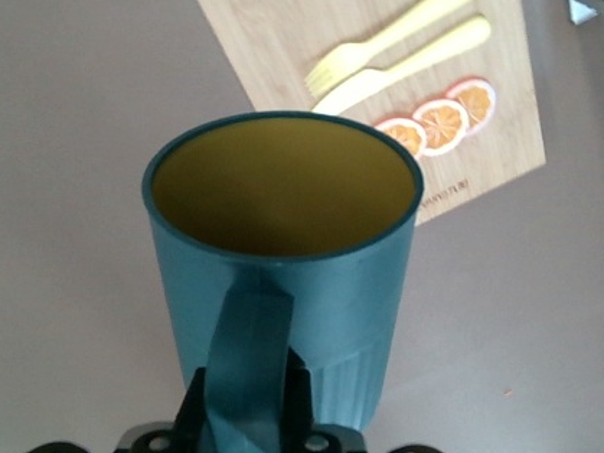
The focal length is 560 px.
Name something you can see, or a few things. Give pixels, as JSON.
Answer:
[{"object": "cup", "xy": [281, 250]}]

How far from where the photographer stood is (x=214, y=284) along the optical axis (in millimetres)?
142

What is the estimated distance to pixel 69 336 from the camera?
0.580 m

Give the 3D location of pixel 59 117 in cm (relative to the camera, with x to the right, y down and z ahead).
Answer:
(-19.5, -8.8, 44.0)

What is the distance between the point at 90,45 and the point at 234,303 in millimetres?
349

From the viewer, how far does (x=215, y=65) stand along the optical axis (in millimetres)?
448

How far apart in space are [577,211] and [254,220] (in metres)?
0.568

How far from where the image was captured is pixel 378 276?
0.150 metres

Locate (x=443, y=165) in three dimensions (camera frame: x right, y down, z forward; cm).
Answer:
(13.7, -6.0, 54.6)

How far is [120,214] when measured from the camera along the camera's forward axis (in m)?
0.507

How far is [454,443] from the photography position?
2.984 ft

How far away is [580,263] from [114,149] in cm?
57.8

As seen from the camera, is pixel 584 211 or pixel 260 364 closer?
pixel 260 364

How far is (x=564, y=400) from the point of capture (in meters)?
0.913

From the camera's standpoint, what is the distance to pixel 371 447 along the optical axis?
0.853 metres

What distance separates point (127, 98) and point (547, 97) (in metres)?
0.393

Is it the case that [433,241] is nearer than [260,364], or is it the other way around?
[260,364]

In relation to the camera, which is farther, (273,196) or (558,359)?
(558,359)
